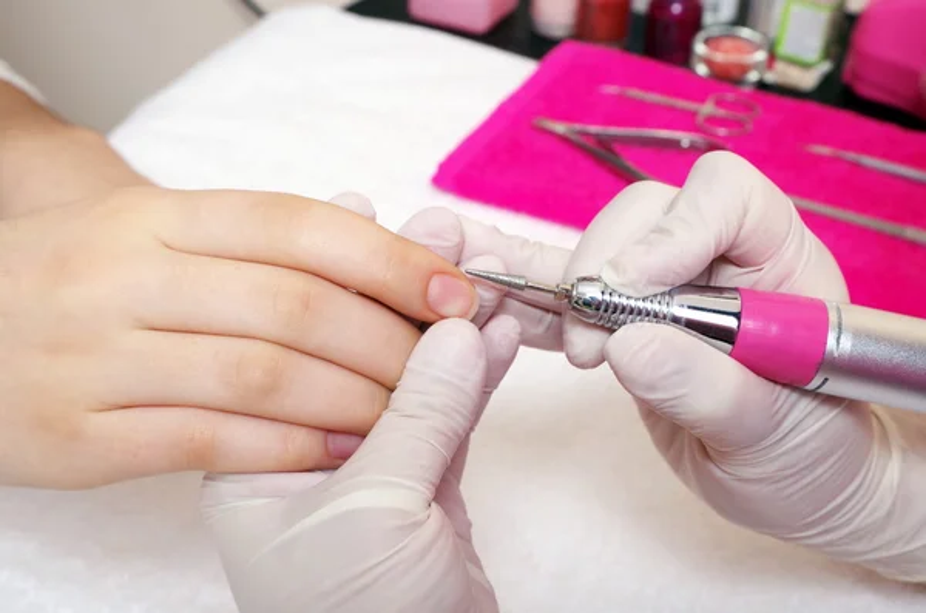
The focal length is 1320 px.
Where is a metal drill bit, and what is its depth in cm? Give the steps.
Pixel: (522, 283)
Opposite edges: (463, 270), (571, 294)
Span in the image = √((571 − 463)² + (294 − 270)²) = 111 px
Real span ≈ 2.6 cm
Distance = focal length × real span ÷ span in the image = 1320 × 2.6 ÷ 111 = 30.9 cm
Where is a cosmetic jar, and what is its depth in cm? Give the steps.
Pixel: (730, 54)
Opposite edges: (692, 48), (767, 59)
Span in the image = √((767 − 692)² + (59 − 48)²) = 76 px
Real span ≈ 3.1 cm
Distance = focal length × real span ÷ span in the image = 1320 × 3.1 ÷ 76 = 53.8 cm
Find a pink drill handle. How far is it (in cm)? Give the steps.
Pixel: (834, 348)
Opposite edges: (740, 325), (925, 371)
Span in the image = √((925 − 740)² + (371 − 325)²) = 191 px
Real span ≈ 4.3 cm
Distance = focal length × real span ÷ span in the image = 1320 × 4.3 ÷ 191 = 29.7 cm
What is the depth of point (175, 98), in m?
0.507
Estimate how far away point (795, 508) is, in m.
0.331
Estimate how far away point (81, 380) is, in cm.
32.1
